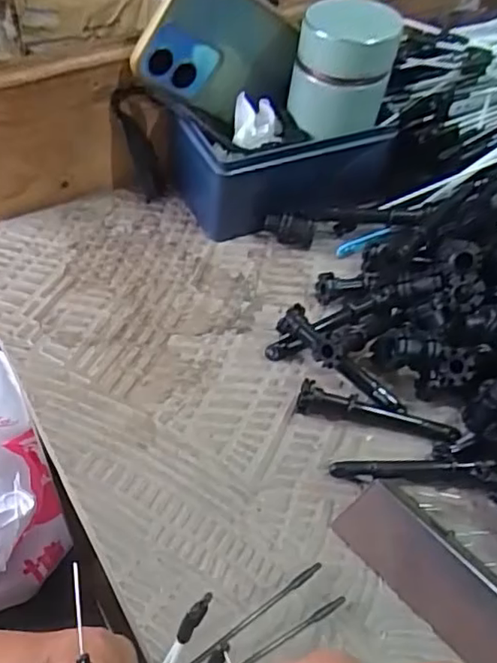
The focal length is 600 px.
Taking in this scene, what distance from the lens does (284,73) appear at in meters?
0.49

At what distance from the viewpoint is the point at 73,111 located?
17.86 inches

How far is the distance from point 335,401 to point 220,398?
6.9 centimetres

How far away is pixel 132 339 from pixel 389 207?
22.4 centimetres

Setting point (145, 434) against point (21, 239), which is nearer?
point (145, 434)

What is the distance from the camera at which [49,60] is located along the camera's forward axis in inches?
17.03

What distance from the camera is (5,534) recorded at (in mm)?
555

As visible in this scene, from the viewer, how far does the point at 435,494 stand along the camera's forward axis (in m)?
0.34

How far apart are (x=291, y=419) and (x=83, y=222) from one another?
0.23 meters

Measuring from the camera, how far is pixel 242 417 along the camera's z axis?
36.3 cm

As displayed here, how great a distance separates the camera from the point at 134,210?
1.627ft

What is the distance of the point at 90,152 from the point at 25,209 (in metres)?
0.07

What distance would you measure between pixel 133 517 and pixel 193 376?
0.351ft

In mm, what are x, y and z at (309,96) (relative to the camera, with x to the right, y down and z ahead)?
(36, -154, 480)

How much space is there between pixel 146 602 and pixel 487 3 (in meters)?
0.56

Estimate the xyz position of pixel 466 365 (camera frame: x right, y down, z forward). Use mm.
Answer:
(121, 25, 368)

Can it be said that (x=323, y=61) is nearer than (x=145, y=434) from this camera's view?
No

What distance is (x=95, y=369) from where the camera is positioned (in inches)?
14.73

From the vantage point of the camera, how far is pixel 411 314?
1.368 ft

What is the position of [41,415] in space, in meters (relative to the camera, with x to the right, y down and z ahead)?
(-0.126, 0.052, 0.346)
